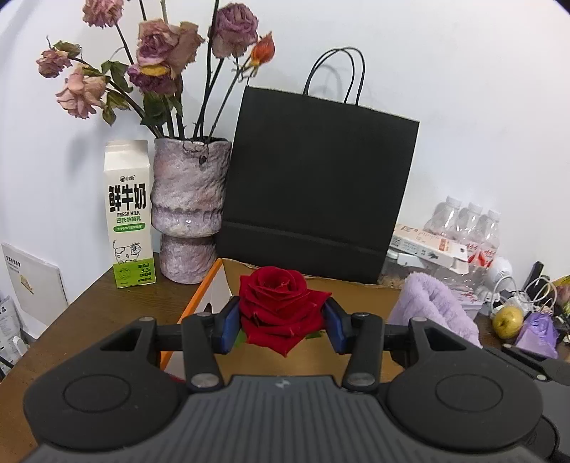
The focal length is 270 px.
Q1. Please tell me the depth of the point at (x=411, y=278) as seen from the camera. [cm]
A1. Approx. 17.6 cm

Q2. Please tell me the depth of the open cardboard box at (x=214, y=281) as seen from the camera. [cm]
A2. Approx. 34.8 cm

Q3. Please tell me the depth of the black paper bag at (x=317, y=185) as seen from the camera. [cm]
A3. Approx. 35.7 cm

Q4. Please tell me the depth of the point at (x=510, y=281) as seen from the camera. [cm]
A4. Approx. 43.6 cm

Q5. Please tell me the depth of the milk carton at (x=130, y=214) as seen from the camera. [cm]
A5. Approx. 34.3 cm

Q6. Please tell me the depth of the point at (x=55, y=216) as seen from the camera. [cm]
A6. Approx. 52.3 cm

